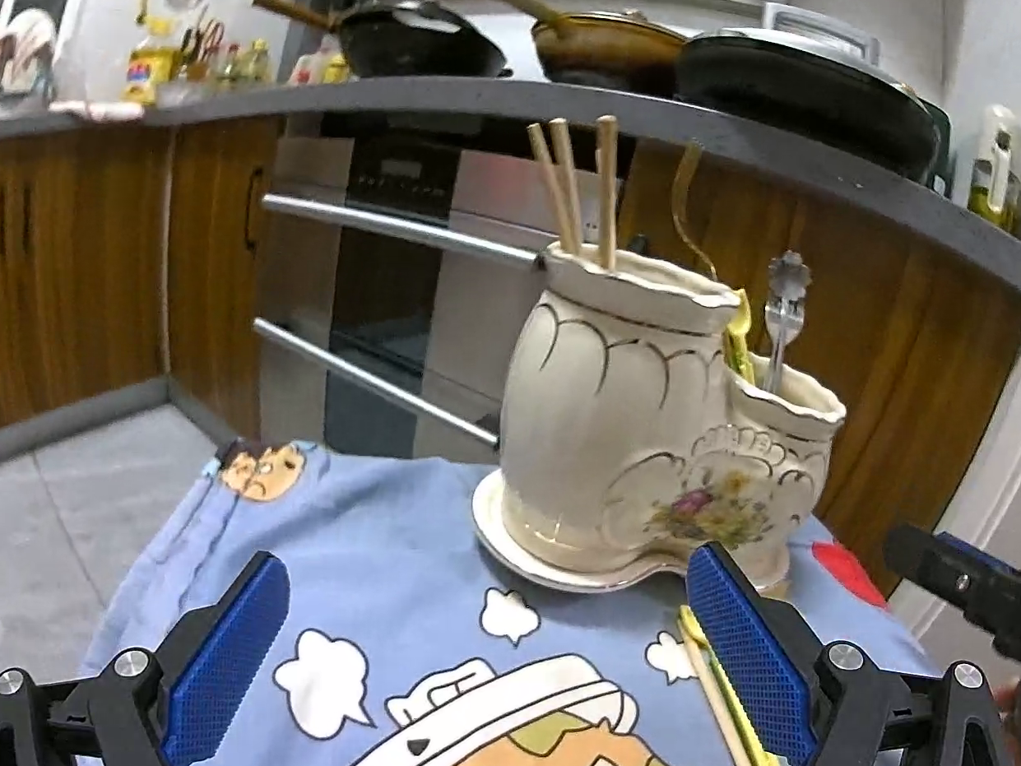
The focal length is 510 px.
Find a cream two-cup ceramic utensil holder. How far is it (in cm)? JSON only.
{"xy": [633, 447], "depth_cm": 18.4}
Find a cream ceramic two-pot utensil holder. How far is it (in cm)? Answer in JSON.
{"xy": [619, 373], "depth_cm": 17.7}
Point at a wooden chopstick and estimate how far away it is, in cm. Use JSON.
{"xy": [569, 239], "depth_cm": 19.2}
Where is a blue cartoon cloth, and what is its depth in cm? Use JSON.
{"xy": [455, 748], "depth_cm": 15.3}
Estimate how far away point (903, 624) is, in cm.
23.2
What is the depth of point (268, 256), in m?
0.79
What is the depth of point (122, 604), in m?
0.16
